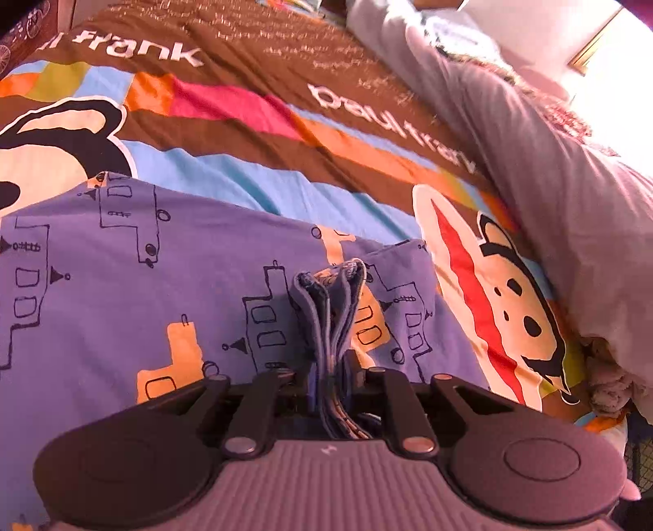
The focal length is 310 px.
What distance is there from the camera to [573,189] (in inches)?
14.98

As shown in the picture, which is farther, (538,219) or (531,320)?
(538,219)

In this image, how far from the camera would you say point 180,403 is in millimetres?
73

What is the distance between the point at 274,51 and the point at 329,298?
51.4cm

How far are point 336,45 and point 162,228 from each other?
2.562 ft

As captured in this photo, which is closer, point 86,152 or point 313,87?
point 86,152

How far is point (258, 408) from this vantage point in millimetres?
73

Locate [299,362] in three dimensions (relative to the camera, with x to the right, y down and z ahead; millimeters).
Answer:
(-17, 44, 165)

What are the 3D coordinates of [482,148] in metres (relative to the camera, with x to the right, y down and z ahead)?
(0.340, -0.303, 0.566)

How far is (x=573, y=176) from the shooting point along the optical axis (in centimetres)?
38.0

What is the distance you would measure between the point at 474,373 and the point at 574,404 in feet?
0.876

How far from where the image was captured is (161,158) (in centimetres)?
19.4

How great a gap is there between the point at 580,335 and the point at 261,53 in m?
0.731

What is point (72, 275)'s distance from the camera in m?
0.116

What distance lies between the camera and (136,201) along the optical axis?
153 millimetres

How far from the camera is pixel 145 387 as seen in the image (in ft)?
0.382

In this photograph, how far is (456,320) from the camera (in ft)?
0.870

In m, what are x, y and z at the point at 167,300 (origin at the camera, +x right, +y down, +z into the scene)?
(-0.086, 0.009, 0.145)

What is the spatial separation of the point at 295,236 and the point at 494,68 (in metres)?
0.964

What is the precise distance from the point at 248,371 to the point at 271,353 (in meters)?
0.017

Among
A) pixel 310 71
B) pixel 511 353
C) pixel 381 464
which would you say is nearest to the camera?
pixel 381 464

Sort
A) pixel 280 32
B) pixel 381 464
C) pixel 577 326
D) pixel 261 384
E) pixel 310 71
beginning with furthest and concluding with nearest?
pixel 280 32 > pixel 310 71 > pixel 577 326 > pixel 261 384 > pixel 381 464

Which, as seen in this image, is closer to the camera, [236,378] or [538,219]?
[236,378]
